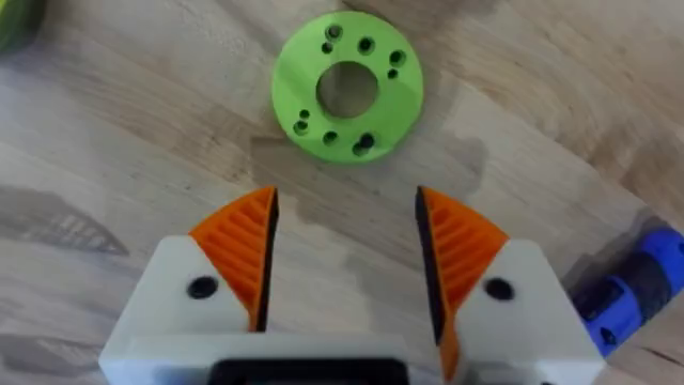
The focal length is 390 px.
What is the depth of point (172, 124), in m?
0.249
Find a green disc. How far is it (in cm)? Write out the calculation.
Position in the image: (347, 36)
Opposite edges: (271, 87), (422, 87)
Size in the image = 422 - 271 = 151 px
Physical size ≈ 8.7 cm
Distance from the camera = focal length * physical size / size in the image = 390 * 8.7 / 151 = 22.5 cm
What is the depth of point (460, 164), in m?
0.270
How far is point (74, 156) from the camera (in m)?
0.255
